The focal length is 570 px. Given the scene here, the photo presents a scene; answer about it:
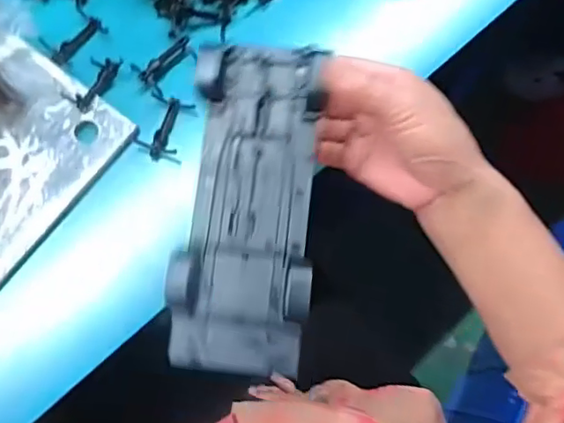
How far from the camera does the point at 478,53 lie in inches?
40.73

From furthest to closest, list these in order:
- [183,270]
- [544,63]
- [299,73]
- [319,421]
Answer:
1. [544,63]
2. [319,421]
3. [299,73]
4. [183,270]

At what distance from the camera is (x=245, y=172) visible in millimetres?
340

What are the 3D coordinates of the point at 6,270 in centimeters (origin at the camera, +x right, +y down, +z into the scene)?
(-19.5, 4.2, 39.2)

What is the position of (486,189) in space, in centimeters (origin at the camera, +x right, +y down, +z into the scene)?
(12.2, -1.3, 34.7)

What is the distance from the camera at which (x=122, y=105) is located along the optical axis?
43.3cm

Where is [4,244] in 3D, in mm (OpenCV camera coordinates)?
(-197, 24, 394)

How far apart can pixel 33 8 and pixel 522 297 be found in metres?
0.42

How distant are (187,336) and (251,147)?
4.61 inches

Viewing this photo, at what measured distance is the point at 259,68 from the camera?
14.00 inches

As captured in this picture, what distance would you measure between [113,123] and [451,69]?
0.80 metres

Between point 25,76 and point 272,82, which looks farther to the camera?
point 25,76

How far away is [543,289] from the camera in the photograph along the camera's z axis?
1.166 ft

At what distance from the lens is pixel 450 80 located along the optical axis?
1.07 m

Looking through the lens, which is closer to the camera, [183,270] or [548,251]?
[183,270]

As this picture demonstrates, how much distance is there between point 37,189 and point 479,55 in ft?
2.83

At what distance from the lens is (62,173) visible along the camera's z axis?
1.352ft

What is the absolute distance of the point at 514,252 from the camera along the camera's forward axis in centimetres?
35.7

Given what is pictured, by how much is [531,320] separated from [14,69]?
0.42m

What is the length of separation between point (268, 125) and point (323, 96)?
0.04m

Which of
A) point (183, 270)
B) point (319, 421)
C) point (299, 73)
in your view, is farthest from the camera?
point (319, 421)

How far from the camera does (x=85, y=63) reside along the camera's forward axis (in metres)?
0.44

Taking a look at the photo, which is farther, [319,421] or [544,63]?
[544,63]
